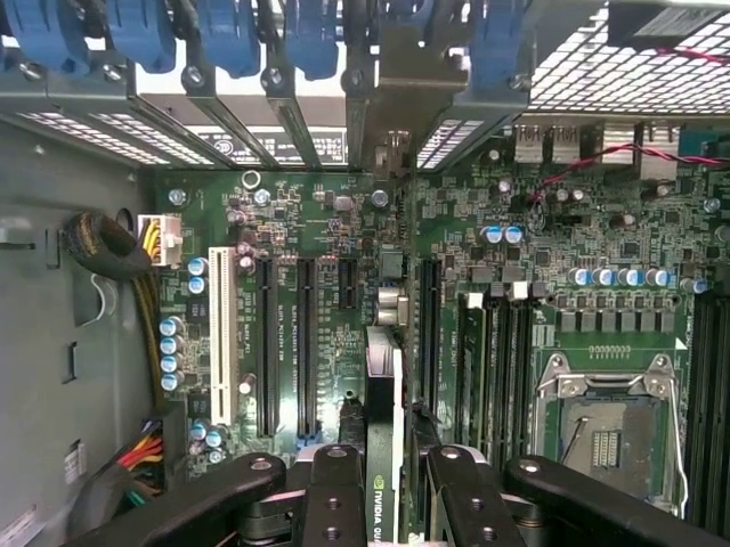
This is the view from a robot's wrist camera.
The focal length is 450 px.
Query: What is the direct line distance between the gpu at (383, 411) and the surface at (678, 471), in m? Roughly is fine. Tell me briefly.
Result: Around 0.20 metres.
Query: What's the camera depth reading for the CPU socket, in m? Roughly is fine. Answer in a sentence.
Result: Its depth is about 0.23 metres.
